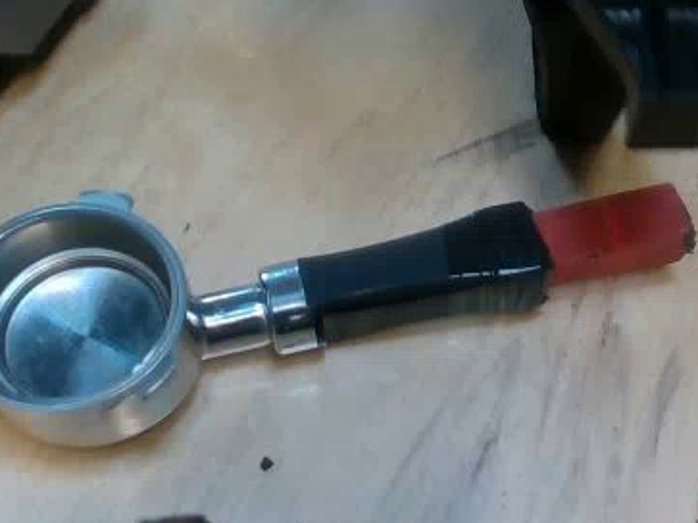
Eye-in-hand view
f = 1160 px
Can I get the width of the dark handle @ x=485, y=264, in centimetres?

The width across the dark handle @ x=485, y=264 works out to 2.5 cm.

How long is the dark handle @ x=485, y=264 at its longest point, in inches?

At full length, the dark handle @ x=485, y=264 measures close to 2.8 in.

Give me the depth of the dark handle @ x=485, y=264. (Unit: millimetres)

The estimated depth of the dark handle @ x=485, y=264 from the camera is 337 mm.

